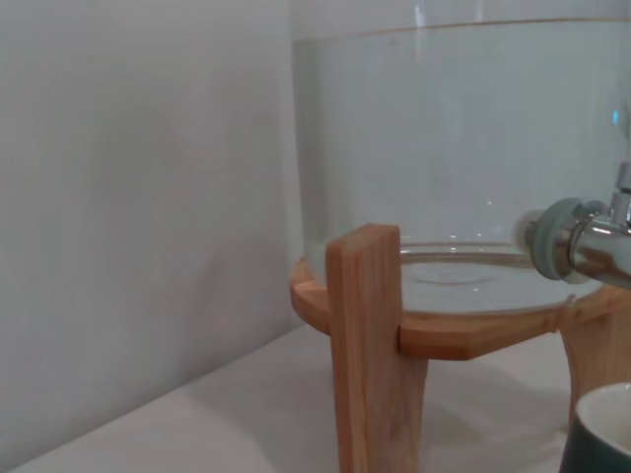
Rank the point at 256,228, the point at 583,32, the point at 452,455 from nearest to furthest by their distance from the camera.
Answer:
the point at 583,32
the point at 452,455
the point at 256,228

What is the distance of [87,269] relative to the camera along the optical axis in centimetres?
35.4

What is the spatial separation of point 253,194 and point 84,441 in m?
0.20

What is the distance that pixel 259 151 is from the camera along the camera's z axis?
436 mm

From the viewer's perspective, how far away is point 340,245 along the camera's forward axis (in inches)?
8.24

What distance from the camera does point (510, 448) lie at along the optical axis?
32.4 cm

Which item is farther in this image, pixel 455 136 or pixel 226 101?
pixel 226 101

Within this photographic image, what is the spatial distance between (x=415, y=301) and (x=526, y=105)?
0.09m

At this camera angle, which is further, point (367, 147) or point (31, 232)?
point (31, 232)

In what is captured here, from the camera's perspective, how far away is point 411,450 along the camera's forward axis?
254 mm

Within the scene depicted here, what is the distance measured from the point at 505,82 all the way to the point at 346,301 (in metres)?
0.10

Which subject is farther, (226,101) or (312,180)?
(226,101)

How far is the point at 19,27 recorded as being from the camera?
0.988 ft

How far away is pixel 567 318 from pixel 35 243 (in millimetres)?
268

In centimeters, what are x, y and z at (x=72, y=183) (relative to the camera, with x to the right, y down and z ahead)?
(-13.2, -3.1, 33.8)

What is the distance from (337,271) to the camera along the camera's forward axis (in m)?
0.21

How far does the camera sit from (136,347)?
38.9 centimetres

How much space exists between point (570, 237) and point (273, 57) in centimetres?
27.0

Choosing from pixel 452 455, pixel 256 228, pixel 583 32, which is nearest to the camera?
pixel 583 32

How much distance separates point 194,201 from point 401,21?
0.702 ft

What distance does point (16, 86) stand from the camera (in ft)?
1.00

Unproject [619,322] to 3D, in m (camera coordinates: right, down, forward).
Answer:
(0.153, 0.041, 0.298)

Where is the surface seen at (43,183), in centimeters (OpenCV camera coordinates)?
(-14.2, -3.0, 32.6)
